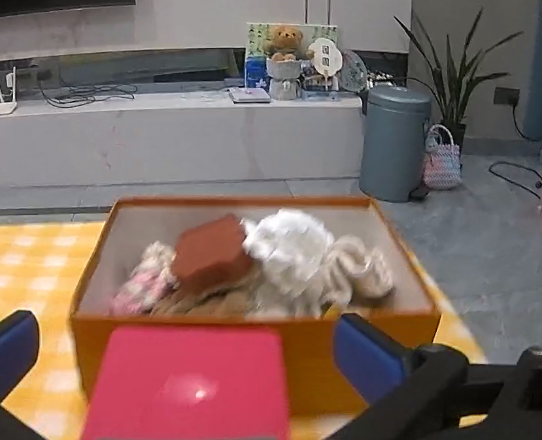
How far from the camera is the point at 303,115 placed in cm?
183.0

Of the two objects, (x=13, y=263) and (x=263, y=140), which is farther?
(x=263, y=140)

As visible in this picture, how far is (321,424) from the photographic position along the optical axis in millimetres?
400

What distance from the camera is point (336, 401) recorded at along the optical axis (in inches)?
15.74

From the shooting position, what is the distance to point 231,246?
45.5cm

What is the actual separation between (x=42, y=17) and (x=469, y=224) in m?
1.816

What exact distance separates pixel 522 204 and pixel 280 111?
106.4 cm

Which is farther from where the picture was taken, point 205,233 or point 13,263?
point 13,263

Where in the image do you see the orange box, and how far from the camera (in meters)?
(313, 366), 0.377 meters

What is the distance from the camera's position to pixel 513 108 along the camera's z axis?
2.257 meters

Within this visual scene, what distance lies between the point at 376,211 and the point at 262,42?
1.539 m

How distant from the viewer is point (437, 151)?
6.095 feet

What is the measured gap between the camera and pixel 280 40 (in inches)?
73.60

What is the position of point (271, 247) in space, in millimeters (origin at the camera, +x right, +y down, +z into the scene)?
(1, 24, 446)

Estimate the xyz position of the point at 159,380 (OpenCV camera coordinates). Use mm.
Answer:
(-67, 101, 291)

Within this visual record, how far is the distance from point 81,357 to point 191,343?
102 mm

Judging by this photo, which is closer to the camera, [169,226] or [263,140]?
[169,226]

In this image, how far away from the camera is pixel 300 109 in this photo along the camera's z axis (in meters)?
1.818
